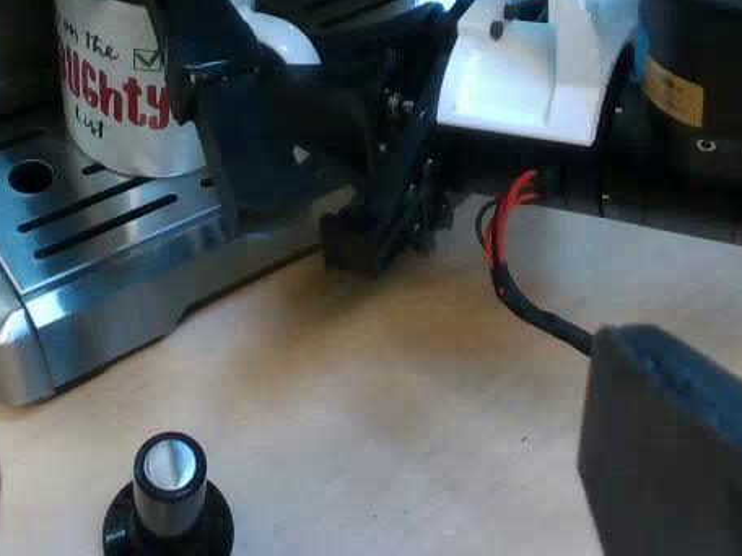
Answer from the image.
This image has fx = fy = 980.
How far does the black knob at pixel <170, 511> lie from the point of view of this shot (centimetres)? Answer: 33.3 cm
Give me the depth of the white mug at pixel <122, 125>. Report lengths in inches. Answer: 15.8 in
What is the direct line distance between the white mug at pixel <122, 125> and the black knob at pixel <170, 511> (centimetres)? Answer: 15.2 cm
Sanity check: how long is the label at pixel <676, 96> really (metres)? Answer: 0.020 m
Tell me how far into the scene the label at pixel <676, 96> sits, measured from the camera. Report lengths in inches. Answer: 11.1 in
